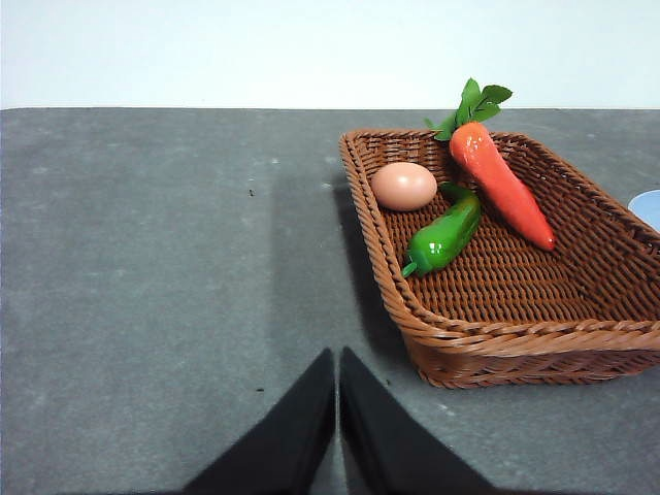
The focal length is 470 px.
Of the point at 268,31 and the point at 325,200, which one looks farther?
the point at 268,31

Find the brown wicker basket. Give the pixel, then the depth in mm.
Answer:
(516, 345), 215 mm

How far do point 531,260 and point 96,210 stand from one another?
14.59 inches

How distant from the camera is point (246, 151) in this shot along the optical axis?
0.556 m

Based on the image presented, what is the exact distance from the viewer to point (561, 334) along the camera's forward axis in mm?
222

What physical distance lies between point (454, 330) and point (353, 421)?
5.24 inches

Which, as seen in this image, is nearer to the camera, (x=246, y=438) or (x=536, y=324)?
(x=246, y=438)

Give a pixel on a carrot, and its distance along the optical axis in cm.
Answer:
(501,185), 40.0 cm

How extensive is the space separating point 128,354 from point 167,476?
87 mm

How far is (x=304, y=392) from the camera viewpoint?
0.096 meters

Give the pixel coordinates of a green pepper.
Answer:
(443, 234)

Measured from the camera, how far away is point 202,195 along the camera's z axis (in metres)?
0.453

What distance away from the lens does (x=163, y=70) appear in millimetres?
641

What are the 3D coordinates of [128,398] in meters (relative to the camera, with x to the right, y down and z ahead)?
(-0.112, 0.081, 0.253)

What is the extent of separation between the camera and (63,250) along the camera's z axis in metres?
0.363

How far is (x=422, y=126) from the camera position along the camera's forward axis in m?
0.677

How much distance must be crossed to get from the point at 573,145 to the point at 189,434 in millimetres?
613

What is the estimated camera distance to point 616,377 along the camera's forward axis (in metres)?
0.285

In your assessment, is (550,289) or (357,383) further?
(550,289)

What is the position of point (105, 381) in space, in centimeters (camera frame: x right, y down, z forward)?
(-12.9, 7.4, 26.1)

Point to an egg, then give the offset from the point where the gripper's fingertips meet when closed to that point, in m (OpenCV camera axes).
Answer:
(404, 185), offset (0.057, -0.084, 0.281)
